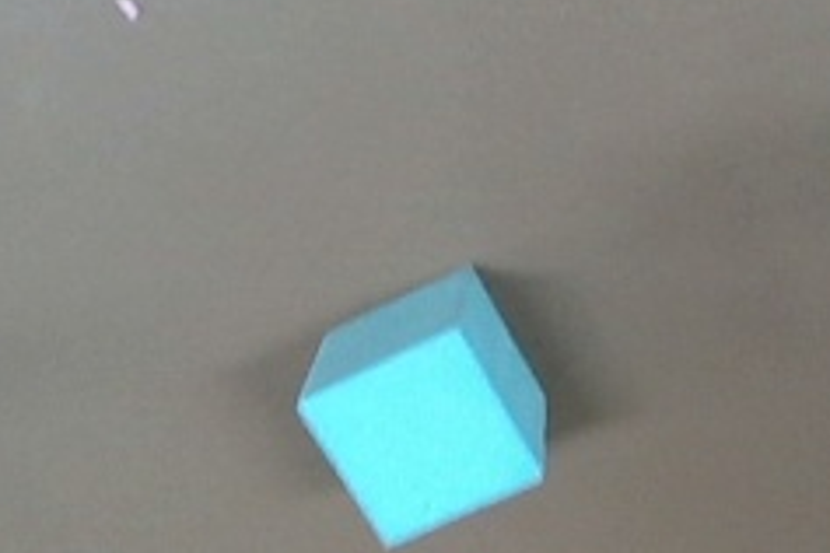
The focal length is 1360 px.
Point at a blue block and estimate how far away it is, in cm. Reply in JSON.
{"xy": [425, 400], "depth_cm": 43.2}
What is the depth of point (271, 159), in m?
0.470
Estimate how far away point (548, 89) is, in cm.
46.0
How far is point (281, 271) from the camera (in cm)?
48.5
